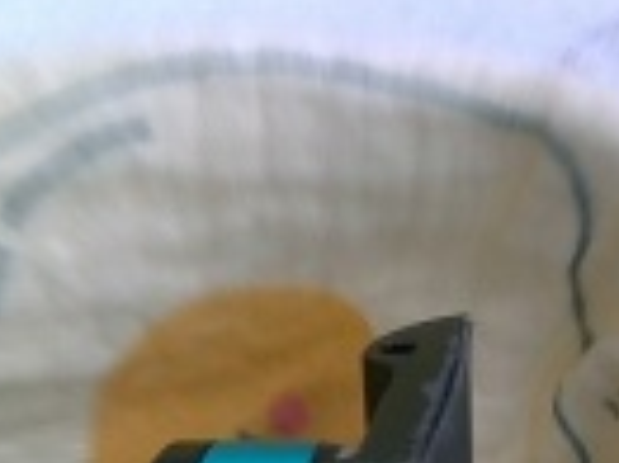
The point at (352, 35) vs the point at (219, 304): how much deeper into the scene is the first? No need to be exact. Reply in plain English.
The depth of the point at (352, 35) exceeds that of the point at (219, 304) by 0.08 m.

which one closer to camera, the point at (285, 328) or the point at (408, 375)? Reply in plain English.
When the point at (285, 328) and the point at (408, 375) are compared by distance to the camera, the closer is the point at (408, 375).

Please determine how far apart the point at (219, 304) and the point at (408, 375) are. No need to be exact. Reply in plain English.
In the real scene, the point at (219, 304) and the point at (408, 375) are separated by 0.08 m, point to point.

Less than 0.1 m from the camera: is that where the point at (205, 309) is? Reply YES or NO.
NO

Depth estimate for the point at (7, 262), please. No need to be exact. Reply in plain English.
As far as I can tell, the point at (7, 262) is 0.15 m from the camera.

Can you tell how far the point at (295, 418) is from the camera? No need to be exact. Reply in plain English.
As far as I can tell, the point at (295, 418) is 0.17 m from the camera.

